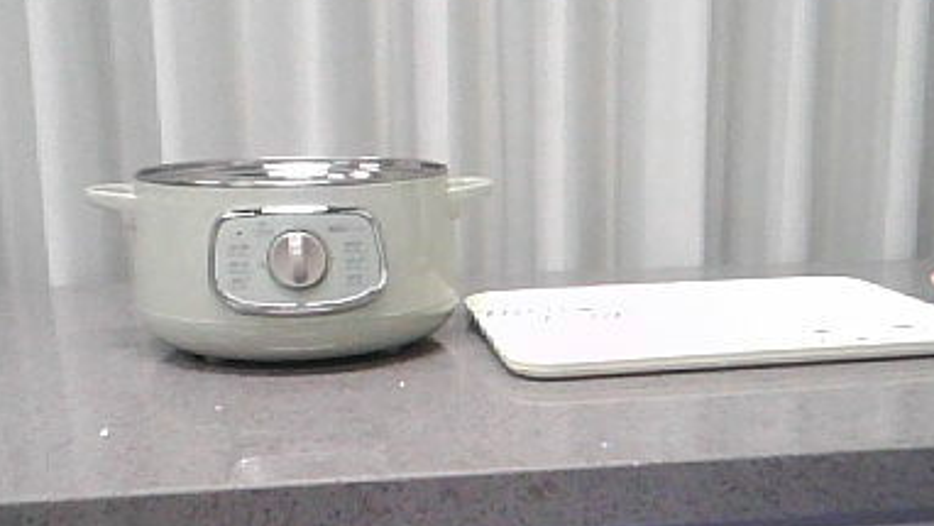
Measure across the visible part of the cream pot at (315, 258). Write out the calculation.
Real span ≈ 23.5 cm
Opposite edges: (132, 262), (455, 255)
Span in the image = sqrt((455 - 132)^2 + (262 - 255)^2) = 323 px
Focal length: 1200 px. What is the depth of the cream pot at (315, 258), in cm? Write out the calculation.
Distance from the camera = focal length * real span / span in the image = 1200 * 23.5 / 323 = 87.3 cm
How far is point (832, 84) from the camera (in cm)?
130.8
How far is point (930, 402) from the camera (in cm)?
77.0
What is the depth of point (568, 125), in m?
1.250
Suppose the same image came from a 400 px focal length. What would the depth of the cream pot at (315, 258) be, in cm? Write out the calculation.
Distance from the camera = focal length * real span / span in the image = 400 * 23.5 / 323 = 29.1 cm
